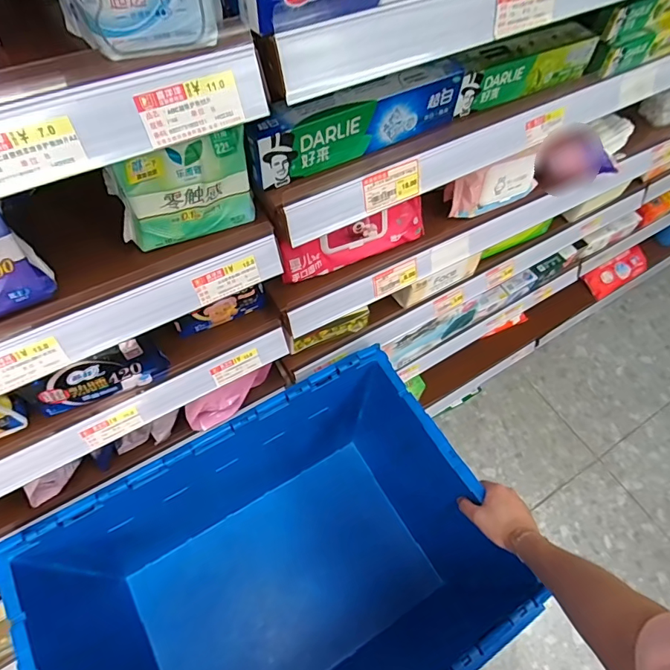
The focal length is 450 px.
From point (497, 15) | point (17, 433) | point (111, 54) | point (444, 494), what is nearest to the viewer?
point (111, 54)

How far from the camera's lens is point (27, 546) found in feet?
1.846

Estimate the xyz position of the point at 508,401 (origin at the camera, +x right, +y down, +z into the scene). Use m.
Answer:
(0.610, 0.235, 1.581)

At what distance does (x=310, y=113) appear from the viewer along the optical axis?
0.410 meters

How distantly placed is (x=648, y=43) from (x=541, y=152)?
0.175 meters

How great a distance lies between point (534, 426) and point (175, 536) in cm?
120.0

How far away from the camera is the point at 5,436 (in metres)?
0.496

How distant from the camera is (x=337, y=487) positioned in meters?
0.949

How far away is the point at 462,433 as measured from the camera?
4.921ft

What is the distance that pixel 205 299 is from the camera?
432mm

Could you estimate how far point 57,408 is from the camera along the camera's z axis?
0.497 metres

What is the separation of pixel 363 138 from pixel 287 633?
837mm

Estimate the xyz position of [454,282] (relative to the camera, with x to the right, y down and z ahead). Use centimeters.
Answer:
(21.5, -9.4, 80.7)

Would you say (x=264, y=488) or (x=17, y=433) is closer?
(x=17, y=433)

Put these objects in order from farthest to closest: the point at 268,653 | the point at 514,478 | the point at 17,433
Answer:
the point at 514,478 > the point at 268,653 > the point at 17,433

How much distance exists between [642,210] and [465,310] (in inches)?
26.62

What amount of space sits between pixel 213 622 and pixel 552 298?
1350 millimetres

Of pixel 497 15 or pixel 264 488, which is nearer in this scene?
pixel 497 15

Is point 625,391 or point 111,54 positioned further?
point 625,391

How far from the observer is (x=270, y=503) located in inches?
36.17

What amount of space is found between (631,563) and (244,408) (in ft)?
4.300

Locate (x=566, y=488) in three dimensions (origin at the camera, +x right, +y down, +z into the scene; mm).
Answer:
(734, 489, 1427)

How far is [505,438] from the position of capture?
59.39 inches
